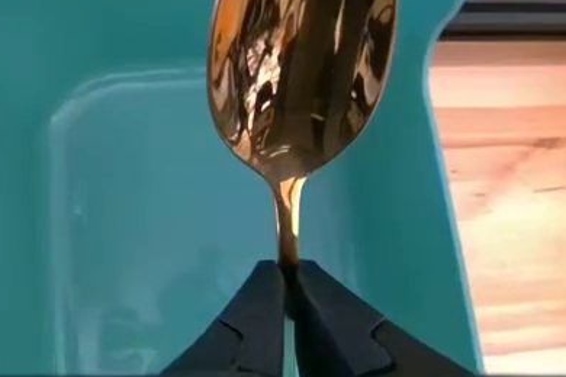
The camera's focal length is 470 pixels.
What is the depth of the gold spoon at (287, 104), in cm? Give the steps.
True size: about 3.6 cm
Endpoints: (209, 104), (376, 104)
Size in pixels = 376 - 209 = 167 px
Distance = focal length * true size / size in pixels = 470 * 3.6 / 167 = 10.1 cm
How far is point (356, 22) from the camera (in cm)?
9.6
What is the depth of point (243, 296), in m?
0.09
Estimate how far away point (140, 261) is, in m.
0.23
